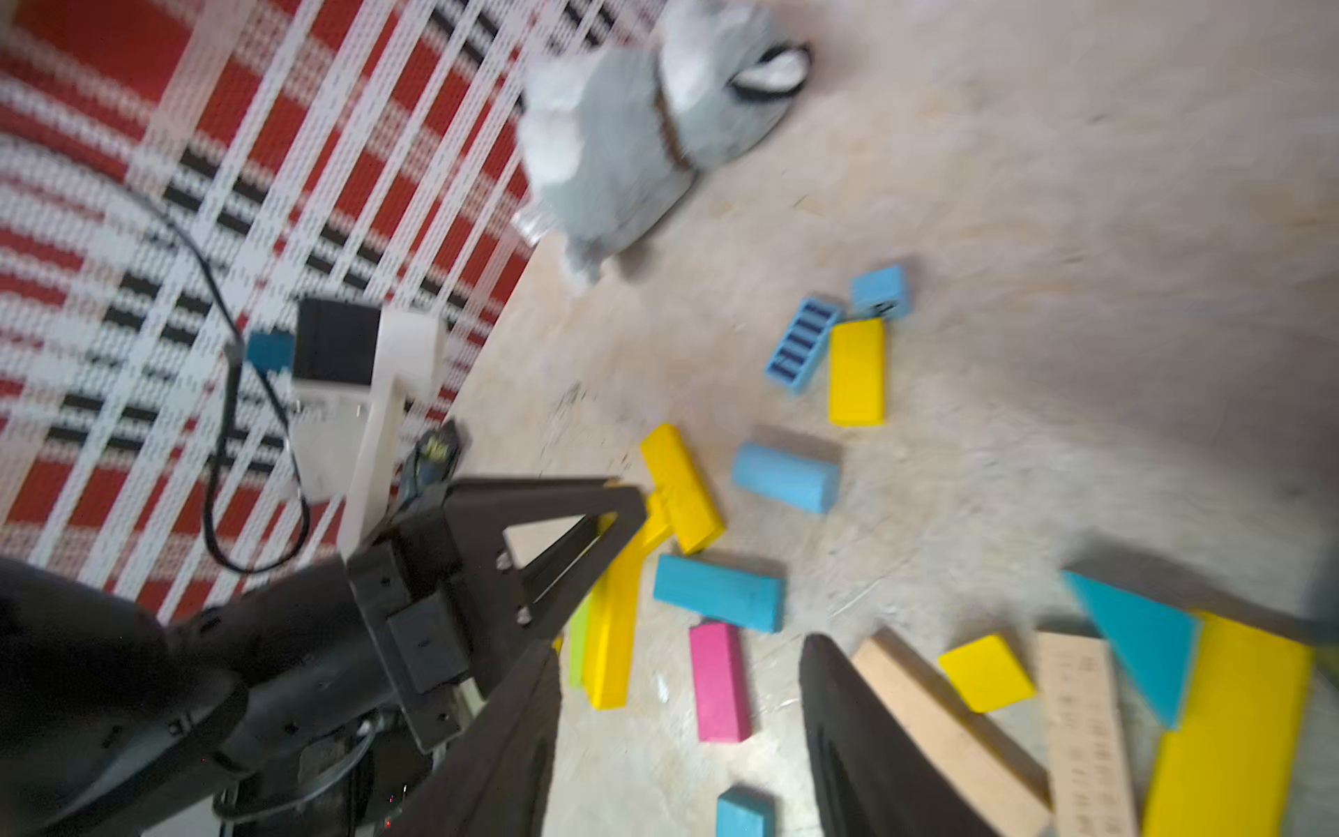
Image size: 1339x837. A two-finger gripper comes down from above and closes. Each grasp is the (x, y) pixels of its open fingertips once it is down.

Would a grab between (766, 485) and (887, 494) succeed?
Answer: No

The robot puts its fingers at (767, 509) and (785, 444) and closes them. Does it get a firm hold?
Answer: Yes

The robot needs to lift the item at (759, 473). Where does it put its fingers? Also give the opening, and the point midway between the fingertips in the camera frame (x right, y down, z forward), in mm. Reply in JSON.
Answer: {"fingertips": [[778, 520], [800, 441]], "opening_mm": 49, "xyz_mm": [75, 41, 301]}

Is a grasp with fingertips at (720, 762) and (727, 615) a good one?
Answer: No

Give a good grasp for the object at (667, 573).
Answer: [[679, 629], [771, 672]]

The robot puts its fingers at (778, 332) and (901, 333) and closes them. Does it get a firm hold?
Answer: Yes

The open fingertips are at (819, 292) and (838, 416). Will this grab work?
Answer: No

